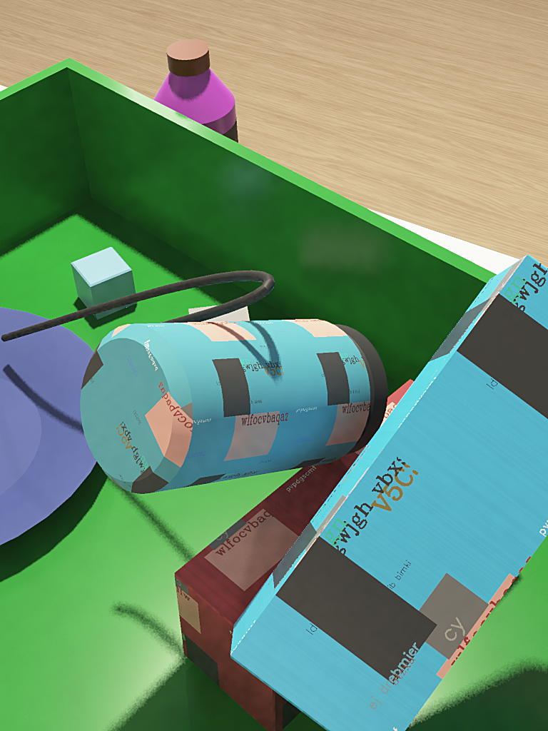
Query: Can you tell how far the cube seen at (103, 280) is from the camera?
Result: 79.7 cm
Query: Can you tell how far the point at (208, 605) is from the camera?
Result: 54.5 cm
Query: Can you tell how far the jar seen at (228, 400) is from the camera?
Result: 49.5 cm
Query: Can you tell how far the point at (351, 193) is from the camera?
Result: 222.3 cm
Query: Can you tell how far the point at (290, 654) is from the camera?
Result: 45.6 cm
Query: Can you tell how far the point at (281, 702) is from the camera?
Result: 55.9 cm
